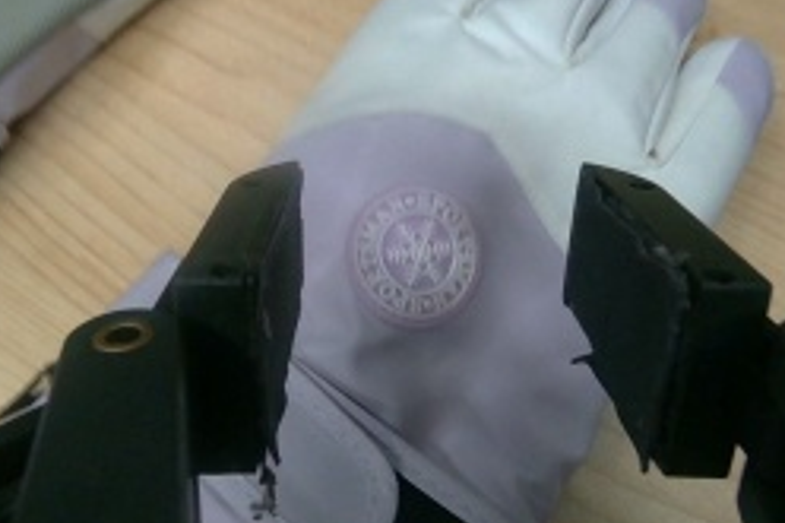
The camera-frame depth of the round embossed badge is 0.161 metres.
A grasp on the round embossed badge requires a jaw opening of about 0.029 metres.
